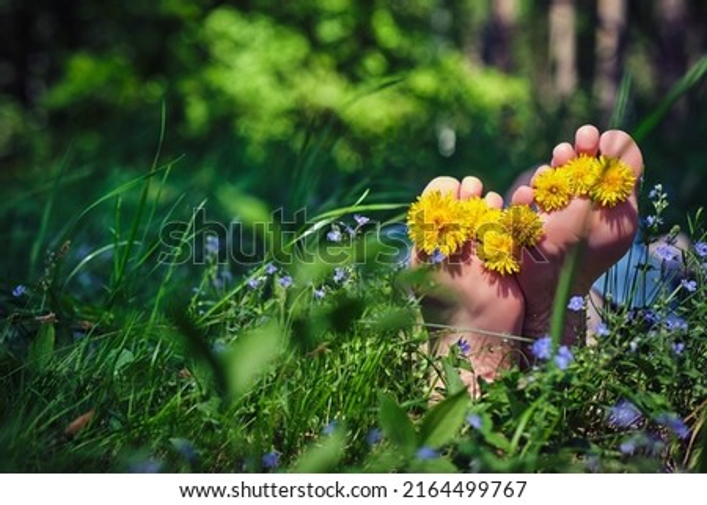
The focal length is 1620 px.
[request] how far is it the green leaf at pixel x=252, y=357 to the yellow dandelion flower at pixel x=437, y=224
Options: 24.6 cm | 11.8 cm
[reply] 24.6 cm
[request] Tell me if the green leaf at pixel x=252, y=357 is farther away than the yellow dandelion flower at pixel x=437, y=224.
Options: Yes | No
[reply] No
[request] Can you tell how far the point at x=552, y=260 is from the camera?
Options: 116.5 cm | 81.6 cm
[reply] 116.5 cm
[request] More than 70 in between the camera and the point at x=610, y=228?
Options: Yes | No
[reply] No
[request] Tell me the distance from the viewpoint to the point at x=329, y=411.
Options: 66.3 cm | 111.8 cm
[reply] 111.8 cm
